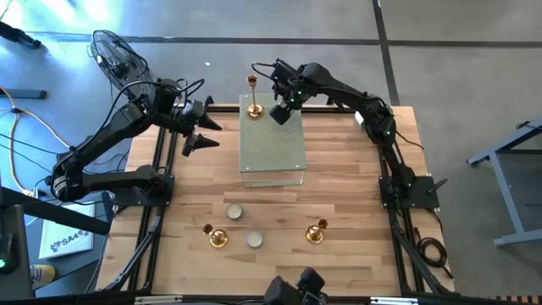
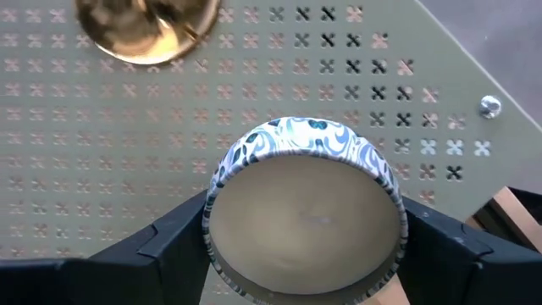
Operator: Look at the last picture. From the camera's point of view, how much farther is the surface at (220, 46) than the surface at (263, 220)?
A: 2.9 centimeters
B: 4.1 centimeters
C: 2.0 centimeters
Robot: B
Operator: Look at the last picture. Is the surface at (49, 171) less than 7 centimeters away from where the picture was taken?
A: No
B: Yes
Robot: A
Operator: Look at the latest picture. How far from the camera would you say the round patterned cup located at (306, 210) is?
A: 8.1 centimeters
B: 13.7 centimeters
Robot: A
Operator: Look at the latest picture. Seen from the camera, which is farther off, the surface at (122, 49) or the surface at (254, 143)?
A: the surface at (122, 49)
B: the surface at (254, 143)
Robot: A
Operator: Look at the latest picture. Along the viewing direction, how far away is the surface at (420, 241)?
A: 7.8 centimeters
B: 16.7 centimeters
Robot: A
